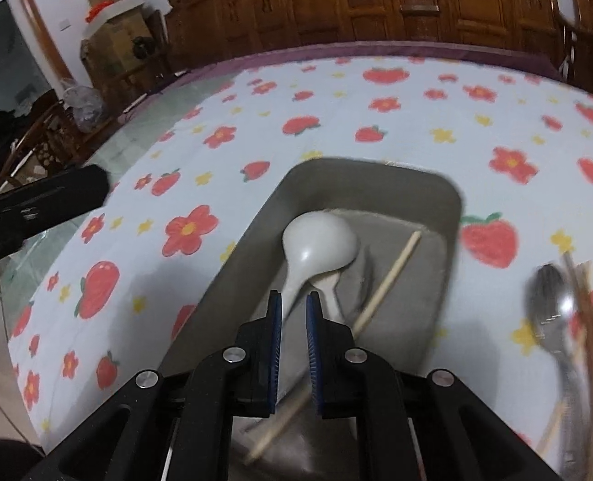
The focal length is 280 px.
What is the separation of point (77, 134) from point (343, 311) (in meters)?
1.519

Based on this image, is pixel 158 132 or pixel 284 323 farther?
pixel 158 132

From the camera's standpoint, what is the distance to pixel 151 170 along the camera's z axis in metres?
0.404

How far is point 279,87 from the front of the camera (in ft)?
1.528

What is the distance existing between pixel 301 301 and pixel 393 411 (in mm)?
138

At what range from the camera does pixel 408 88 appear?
0.350m

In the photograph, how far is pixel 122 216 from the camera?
0.342m

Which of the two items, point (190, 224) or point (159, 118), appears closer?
point (190, 224)

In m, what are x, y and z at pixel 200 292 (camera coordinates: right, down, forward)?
(-0.081, 0.044, 0.224)

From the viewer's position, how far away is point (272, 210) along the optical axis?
0.191 m

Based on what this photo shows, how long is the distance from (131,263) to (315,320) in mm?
254

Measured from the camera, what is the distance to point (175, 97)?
0.663 metres

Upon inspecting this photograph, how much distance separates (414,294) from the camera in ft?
0.568

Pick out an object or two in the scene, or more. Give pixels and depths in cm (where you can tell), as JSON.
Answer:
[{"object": "grey metal tray", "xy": [445, 216], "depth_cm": 17.3}, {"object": "white ladle", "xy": [321, 243], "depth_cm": 18.9}, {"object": "pale chopstick", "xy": [390, 280], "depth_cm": 18.0}, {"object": "metal spoon", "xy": [552, 293]}]

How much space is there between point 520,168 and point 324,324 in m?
0.258

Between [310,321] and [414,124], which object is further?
[414,124]

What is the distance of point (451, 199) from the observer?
0.158 meters

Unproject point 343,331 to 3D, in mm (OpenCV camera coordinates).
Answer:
(17, 33, 97)
